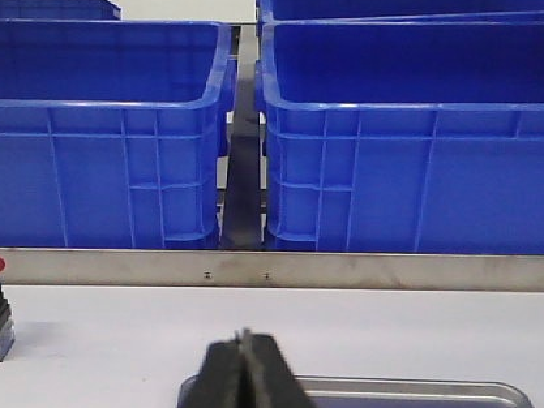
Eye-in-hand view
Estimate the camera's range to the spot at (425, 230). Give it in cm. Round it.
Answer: 60
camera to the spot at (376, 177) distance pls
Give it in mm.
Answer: 575
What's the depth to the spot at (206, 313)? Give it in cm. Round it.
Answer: 55
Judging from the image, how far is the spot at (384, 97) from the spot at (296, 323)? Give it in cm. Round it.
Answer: 41
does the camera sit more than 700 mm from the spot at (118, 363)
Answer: Nope.
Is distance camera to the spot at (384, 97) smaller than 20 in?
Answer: Nope.
